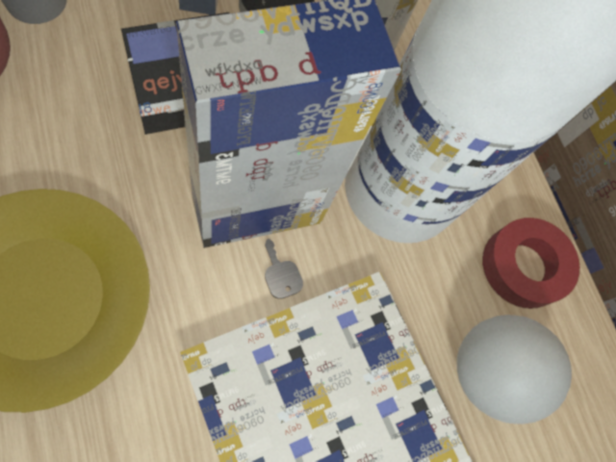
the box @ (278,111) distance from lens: 10 in
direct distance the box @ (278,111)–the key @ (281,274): 7 in
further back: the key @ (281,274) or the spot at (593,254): the spot at (593,254)
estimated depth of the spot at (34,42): 17 in
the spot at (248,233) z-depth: 15 in
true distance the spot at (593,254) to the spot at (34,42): 32 in
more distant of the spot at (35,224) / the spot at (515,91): the spot at (35,224)
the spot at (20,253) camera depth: 15 in
